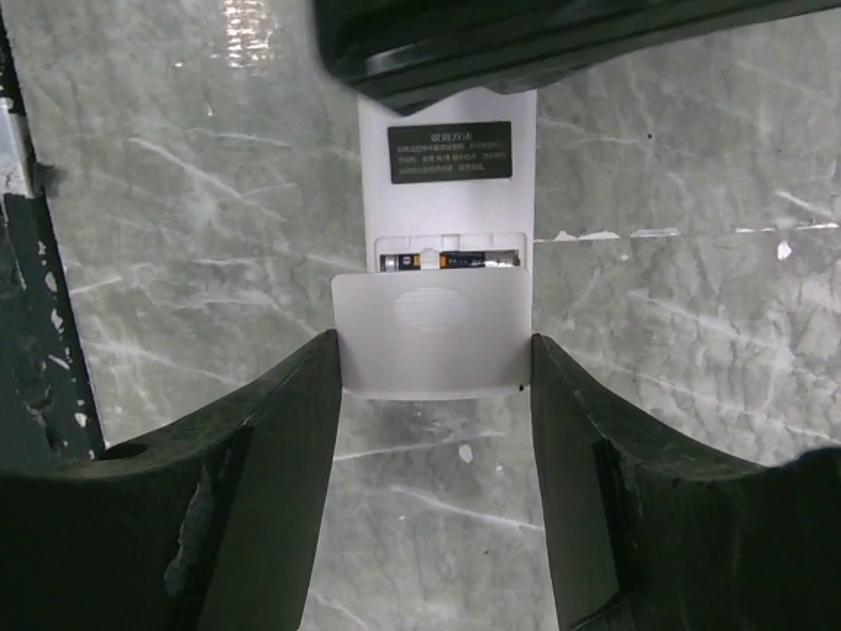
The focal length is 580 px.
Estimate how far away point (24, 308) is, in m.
0.19
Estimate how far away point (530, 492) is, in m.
0.23
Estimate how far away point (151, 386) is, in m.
0.20
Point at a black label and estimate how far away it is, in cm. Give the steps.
Location: (475, 149)
Endpoints: (391, 155), (510, 149)
Size in pixels = sqrt((510 - 391)^2 + (155 - 149)^2) = 119 px
True size: about 3.6 cm
Distance = focal length * true size / size in pixels = 580 * 3.6 / 119 = 17.5 cm
